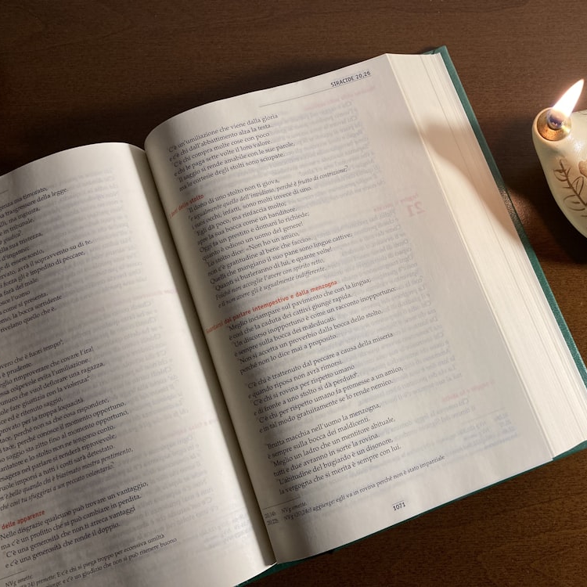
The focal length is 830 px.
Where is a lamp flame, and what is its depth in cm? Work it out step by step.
Location: (564, 106)
Endpoints: (550, 127), (583, 80)
Span in pixels = √((583 − 550)² + (127 − 80)²) = 57 px
Real span ≈ 2.5 cm
Depth = focal length × real span ÷ span in pixels = 830 × 2.5 ÷ 57 = 36.4 cm
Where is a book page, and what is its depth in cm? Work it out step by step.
Location: (341, 307)
Endpoints: (259, 92), (415, 511)
Span in pixels = √((415 − 259)² + (511 − 92)²) = 447 px
Real span ≈ 19.9 cm
Depth = focal length × real span ÷ span in pixels = 830 × 19.9 ÷ 447 = 37.0 cm
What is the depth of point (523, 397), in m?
0.37
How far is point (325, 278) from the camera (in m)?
0.37
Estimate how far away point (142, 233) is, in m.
0.37
